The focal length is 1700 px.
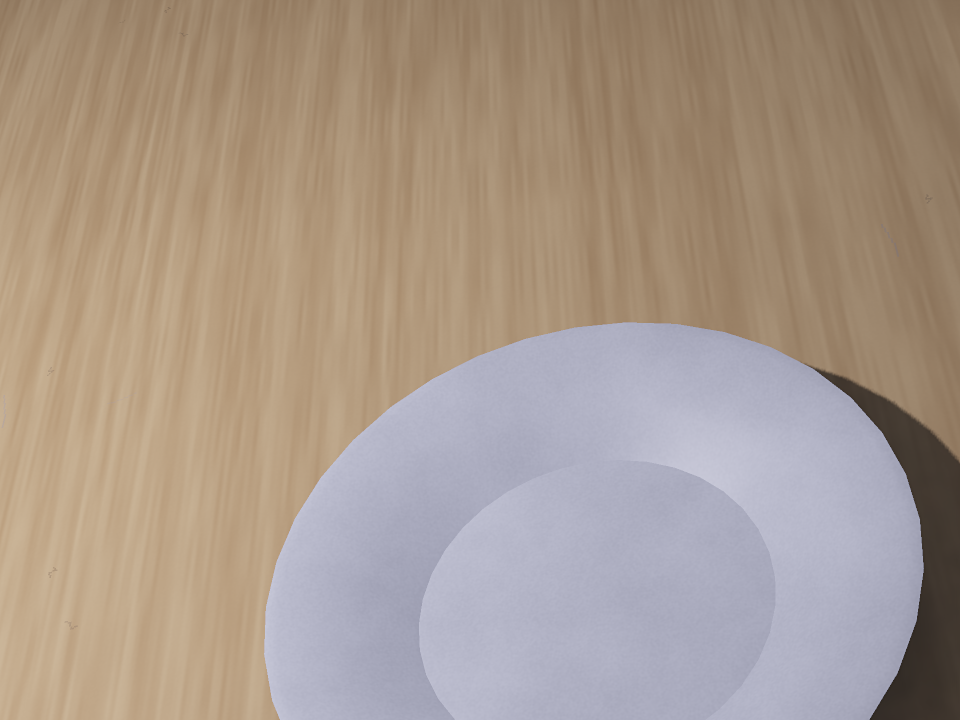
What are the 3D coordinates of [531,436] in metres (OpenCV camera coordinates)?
(0.013, 0.019, 0.415)

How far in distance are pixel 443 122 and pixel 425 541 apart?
0.550ft

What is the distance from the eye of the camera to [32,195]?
55.5 cm

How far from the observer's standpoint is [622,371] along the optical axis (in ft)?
1.362

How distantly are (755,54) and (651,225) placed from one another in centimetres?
7.6

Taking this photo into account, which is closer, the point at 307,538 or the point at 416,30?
the point at 307,538

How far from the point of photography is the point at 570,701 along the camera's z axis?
1.203ft

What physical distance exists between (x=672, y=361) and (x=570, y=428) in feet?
0.097

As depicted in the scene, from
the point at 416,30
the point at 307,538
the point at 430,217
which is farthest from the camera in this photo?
the point at 416,30

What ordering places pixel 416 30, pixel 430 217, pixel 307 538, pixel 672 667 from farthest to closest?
1. pixel 416 30
2. pixel 430 217
3. pixel 307 538
4. pixel 672 667

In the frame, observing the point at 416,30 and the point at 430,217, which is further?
the point at 416,30

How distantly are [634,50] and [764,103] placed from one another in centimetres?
5.2

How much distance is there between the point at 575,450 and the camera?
1.354 ft

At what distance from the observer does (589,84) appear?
1.702 feet

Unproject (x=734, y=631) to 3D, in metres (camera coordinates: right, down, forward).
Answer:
(0.055, 0.059, 0.368)

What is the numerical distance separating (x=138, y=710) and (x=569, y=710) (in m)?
0.106

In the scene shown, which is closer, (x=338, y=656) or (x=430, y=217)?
(x=338, y=656)

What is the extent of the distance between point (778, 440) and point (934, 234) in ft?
0.281

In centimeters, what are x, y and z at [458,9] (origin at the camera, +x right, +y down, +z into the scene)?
(-0.7, -11.7, 56.5)

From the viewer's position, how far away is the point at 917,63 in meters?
0.486

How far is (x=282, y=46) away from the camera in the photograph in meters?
0.577

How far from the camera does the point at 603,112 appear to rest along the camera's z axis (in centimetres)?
50.8

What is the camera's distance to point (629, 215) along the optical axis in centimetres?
47.4
